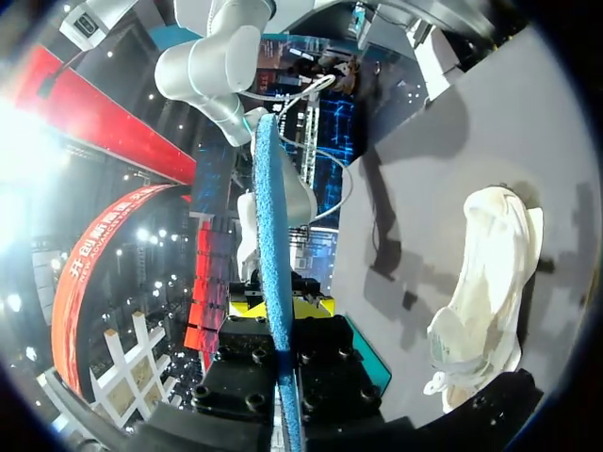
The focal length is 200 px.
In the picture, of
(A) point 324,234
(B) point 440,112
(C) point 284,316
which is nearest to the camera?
(C) point 284,316

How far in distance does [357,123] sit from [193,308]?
6477 millimetres

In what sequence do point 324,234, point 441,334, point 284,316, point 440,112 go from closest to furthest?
point 284,316 → point 441,334 → point 440,112 → point 324,234

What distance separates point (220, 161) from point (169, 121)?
4.004 meters

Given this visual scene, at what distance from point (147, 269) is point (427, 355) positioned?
5826 millimetres

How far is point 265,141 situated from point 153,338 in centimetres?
588.2

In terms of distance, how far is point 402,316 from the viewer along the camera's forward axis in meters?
0.357

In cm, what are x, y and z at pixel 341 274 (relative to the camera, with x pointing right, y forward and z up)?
(20.1, 81.8, -21.0)

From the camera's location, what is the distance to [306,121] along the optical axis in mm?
2369

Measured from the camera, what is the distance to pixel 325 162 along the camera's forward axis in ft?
7.718

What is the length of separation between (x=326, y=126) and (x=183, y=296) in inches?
239.48

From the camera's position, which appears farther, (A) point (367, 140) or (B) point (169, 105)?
(B) point (169, 105)

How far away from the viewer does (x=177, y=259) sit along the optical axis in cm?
538.3

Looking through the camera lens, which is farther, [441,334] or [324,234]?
[324,234]

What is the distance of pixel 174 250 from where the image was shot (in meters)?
5.354

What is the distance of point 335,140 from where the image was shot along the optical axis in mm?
2407

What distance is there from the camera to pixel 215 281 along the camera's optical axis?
18.088ft

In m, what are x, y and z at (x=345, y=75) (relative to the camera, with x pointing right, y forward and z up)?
(0.866, 2.614, 2.548)

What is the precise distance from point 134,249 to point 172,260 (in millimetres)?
1710

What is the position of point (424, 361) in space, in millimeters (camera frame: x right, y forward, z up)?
(240, 244, -251)

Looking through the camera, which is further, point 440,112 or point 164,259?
point 164,259

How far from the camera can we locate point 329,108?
7.976 feet

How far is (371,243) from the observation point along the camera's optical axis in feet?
1.890
